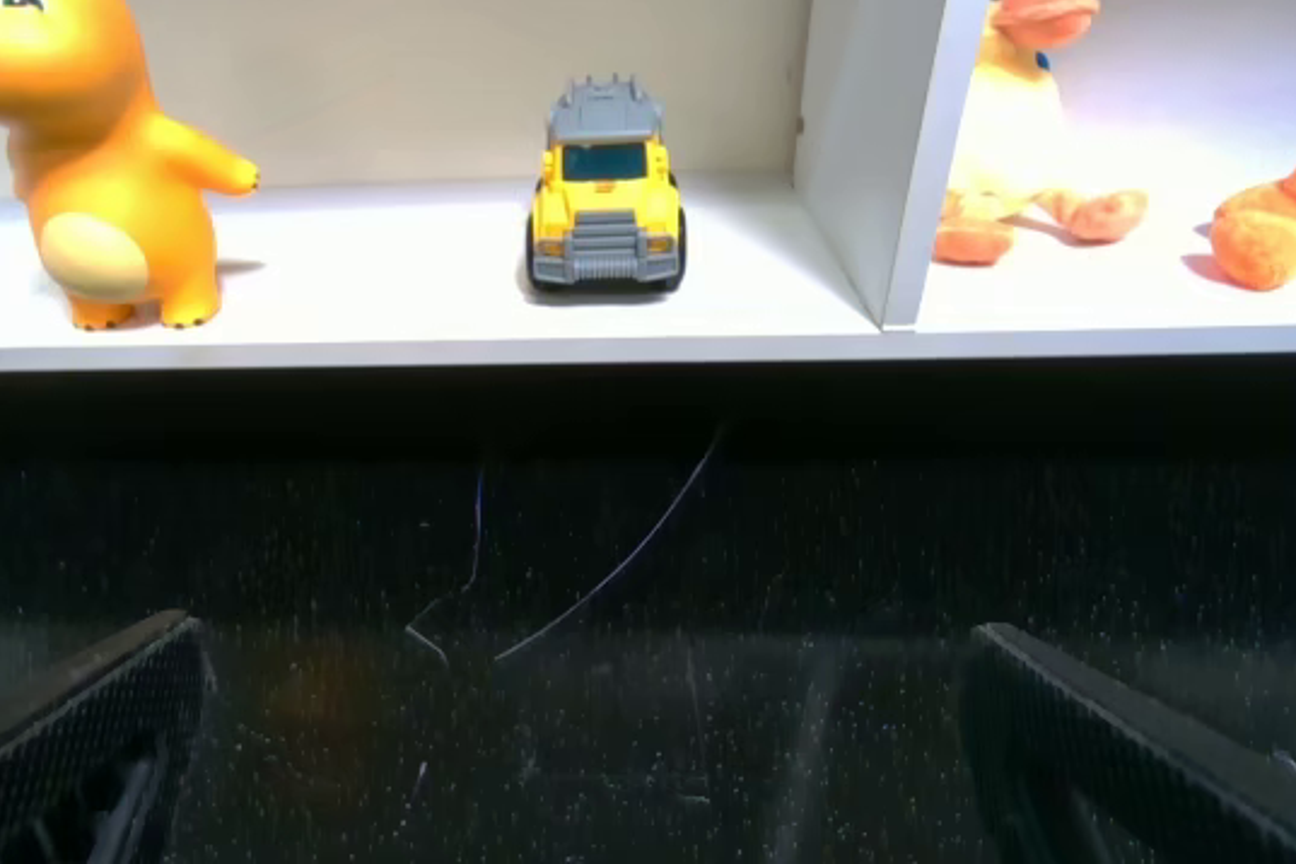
Which direction, left or right from the camera's perspective, does the orange toy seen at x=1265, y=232 travel if someone pushes it directly toward the yellow toy truck? left
Excluding the object nearer the left edge of the view, which one remains, the orange toy or the yellow toy truck? the orange toy
